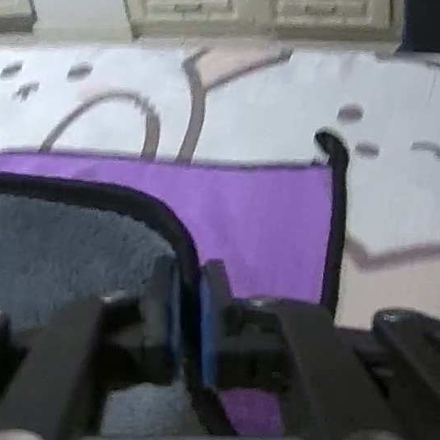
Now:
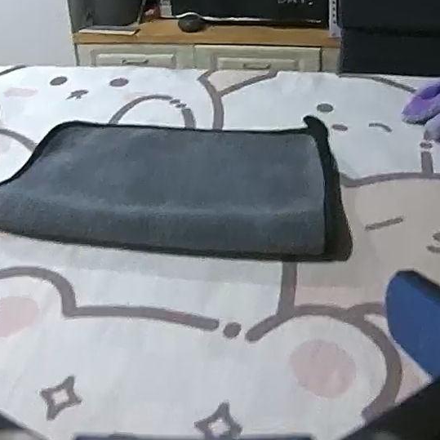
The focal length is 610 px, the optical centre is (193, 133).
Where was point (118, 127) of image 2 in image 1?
[53, 155]
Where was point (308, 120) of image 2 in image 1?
[322, 138]
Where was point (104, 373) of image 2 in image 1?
out of view
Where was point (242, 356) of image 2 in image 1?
out of view
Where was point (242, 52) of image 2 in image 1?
out of view
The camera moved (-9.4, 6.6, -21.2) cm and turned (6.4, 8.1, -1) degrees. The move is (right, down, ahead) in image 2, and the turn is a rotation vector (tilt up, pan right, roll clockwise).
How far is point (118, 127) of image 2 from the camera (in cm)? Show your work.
Match in image 1: (53, 155)
Lens distortion: small
Without the rotation = (53, 155) rotated by (-6.4, -8.1, 1) degrees = (-45, 223)
Shift in x = -45 − 118 = -163 px
Pixels from centre = -45 − 193 = -238 px
Depth = (focal length × move right − pixels from centre × move ahead) / shift = (610 × (-9.4) − (-238) × (-21.2)) / (-163) = (-5734 − 5045.6) / (-163) = -10779.6 / (-163) = 66.1 cm
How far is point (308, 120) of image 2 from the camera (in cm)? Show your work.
Match in image 1: (322, 138)
Lens distortion: small
Without the rotation = (322, 138) rotated by (-6.4, -8.1, 1) degrees = (234, 207)
Shift in y = 207 − 120 = 87 px
Pixels from centre = 207 − 133 = 74 px
Depth = (focal length × move down − pixels from centre × move ahead) / shift = (610 × 6.6 − 74 × (-21.2)) / 87 = (4026 − (-1568.8)) / 87 = 5594.8 / 87 = 64.3 cm
